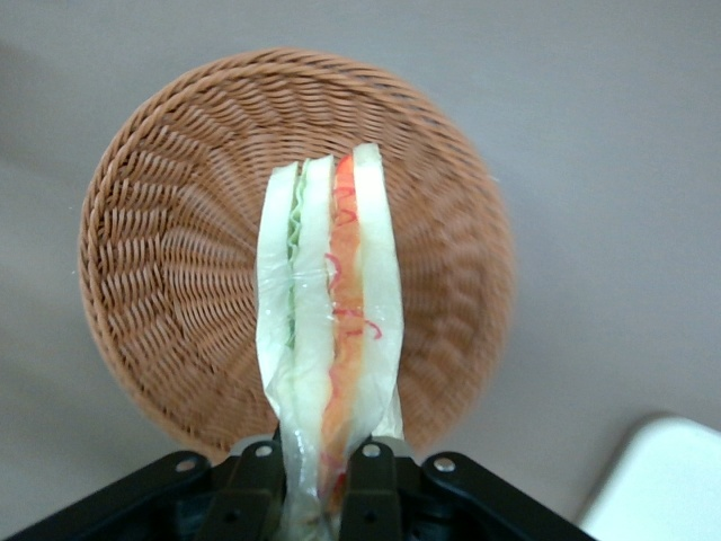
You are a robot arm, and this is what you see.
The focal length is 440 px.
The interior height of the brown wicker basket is 4.8 cm.
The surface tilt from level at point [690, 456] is 1°.
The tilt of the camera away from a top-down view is 12°.
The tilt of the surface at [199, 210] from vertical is 88°.
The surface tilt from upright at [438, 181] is 29°.
